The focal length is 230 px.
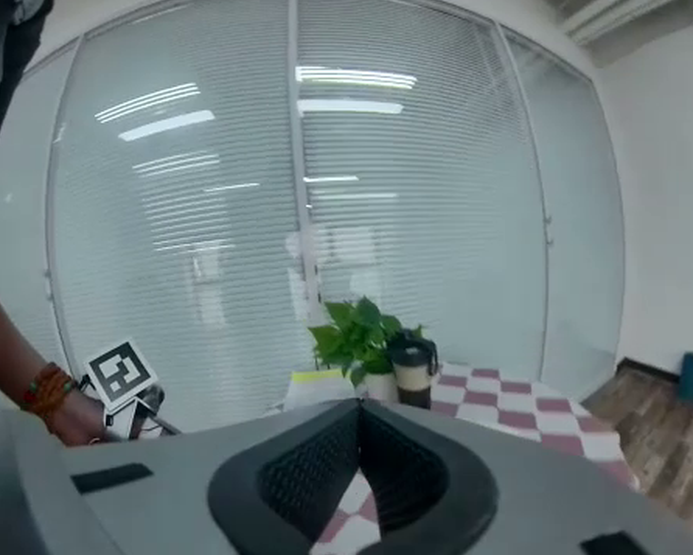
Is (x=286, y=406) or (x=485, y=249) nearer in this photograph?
(x=286, y=406)

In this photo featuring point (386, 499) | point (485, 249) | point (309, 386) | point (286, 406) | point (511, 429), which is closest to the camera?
point (386, 499)

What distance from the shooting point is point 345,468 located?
0.290 feet

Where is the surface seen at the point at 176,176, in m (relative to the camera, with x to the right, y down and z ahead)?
(-0.577, -0.343, 0.680)

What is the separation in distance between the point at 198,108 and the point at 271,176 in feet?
1.303

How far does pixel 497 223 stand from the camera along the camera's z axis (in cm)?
85.3

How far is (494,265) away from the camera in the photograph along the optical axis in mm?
860

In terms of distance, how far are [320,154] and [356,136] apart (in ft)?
0.478

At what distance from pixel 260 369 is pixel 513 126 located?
1.496m

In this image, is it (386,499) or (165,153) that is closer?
(386,499)

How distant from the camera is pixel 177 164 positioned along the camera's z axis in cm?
67.8

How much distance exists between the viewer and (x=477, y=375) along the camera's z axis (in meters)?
0.598

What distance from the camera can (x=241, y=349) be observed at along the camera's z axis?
0.748m

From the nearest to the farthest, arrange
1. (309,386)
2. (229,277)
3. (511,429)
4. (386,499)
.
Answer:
1. (386,499)
2. (511,429)
3. (309,386)
4. (229,277)

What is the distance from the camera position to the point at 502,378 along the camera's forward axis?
54.8cm

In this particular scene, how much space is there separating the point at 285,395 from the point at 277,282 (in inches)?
16.03

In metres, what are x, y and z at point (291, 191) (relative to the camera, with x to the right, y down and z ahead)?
(-0.182, -0.279, 0.743)

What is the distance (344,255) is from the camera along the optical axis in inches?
30.52

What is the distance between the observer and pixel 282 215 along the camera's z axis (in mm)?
744

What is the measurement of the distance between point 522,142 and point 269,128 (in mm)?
1107

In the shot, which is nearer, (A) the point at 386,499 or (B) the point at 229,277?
(A) the point at 386,499

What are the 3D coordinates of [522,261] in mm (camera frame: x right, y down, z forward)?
(783, -78, 883)

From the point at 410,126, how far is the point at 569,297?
3.875 ft
